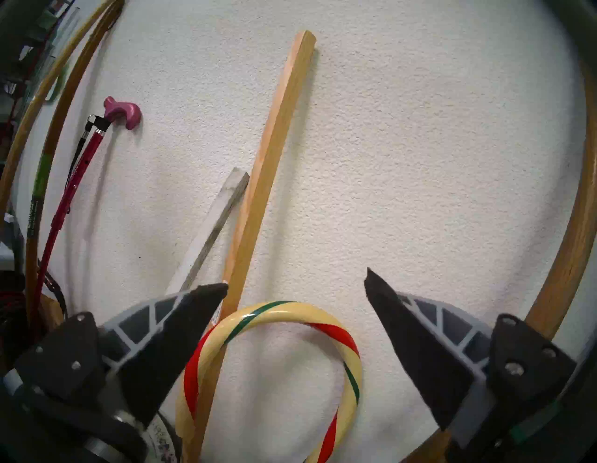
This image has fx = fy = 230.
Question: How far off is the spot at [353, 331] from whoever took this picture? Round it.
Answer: 26 centimetres

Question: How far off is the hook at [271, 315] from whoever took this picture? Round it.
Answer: 22 centimetres

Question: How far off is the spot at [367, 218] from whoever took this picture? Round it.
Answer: 25 centimetres

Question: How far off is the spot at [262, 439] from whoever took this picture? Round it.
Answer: 30 centimetres

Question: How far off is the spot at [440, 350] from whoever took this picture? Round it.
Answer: 6 centimetres

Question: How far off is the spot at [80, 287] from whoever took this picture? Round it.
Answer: 42 centimetres

